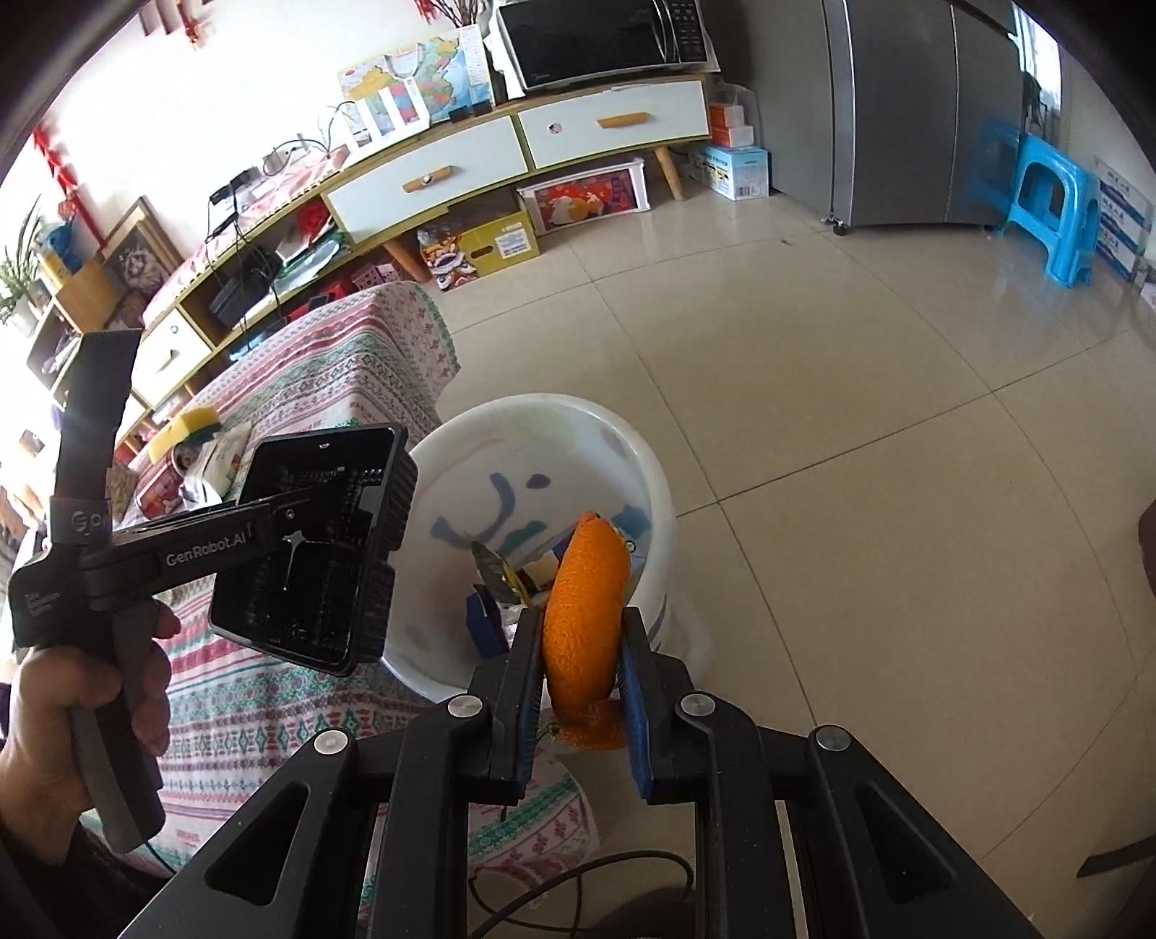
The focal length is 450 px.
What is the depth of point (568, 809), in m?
0.292
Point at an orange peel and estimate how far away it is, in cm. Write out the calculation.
Position in the image: (586, 600)
Edges: (543, 629), (621, 631)
Apparent span = √((621 − 543)² + (631 − 629)²) = 78 px
Physical span ≈ 1.9 cm
Distance from the camera = focal length × physical span ÷ apparent span = 450 × 1.9 ÷ 78 = 11.0 cm
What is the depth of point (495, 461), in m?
0.311
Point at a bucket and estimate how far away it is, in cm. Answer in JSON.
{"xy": [651, 506], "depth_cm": 21.1}
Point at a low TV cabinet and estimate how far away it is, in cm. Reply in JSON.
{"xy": [506, 159], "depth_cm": 80.6}
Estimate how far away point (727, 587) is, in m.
0.495
